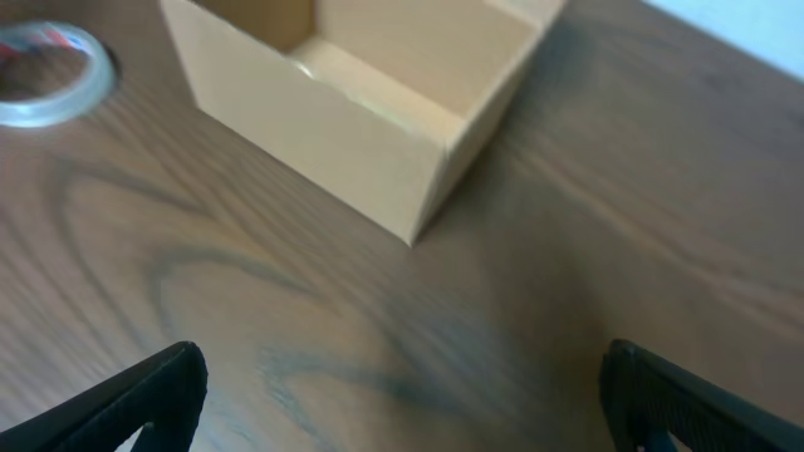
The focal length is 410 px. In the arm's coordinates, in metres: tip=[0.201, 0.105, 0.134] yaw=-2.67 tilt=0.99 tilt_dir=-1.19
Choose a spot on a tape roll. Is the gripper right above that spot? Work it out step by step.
Tape roll: at (40, 112)
Where the gripper would land: (360, 429)
Error right in the image ≈ -0.233 m
Error up in the image ≈ 0.188 m
Image right, in the arm's axes = (cos(yaw), sin(yaw)) = (cos(-2.67), sin(-2.67)) = (-0.891, -0.454)
Image up, in the arm's axes = (-sin(yaw), cos(yaw)) = (0.454, -0.891)
Move = error right × image right + error up × image up = -0.233 × (-0.891, -0.454) + 0.188 × (0.454, -0.891) = (0.293, -0.062) m
Goal = tip + move = (0.201, 0.105) + (0.293, -0.062) = (0.494, 0.043) m
Length of the move = √(0.293² + (-0.062)²) = 0.299 m
Lined up (within 0.02 m)? 0.299 ≥ 0.02, so no
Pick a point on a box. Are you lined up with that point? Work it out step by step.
Box: at (390, 83)
Where the gripper would land: (360, 429)
Error right in the image ≈ 0.009 m
Error up in the image ≈ 0.266 m
Image right, in the arm's axes = (cos(yaw), sin(yaw)) = (cos(-2.67), sin(-2.67)) = (-0.891, -0.454)
Image up, in the arm's axes = (-sin(yaw), cos(yaw)) = (0.454, -0.891)
Move = error right × image right + error up × image up = 0.009 × (-0.891, -0.454) + 0.266 × (0.454, -0.891) = (0.113, -0.241) m
Goal = tip + move = (0.201, 0.105) + (0.113, -0.241) = (0.314, -0.136) m
Length of the move = √(0.113² + (-0.241)²) = 0.266 m
Lined up (within 0.02 m)? 0.266 ≥ 0.02, so no
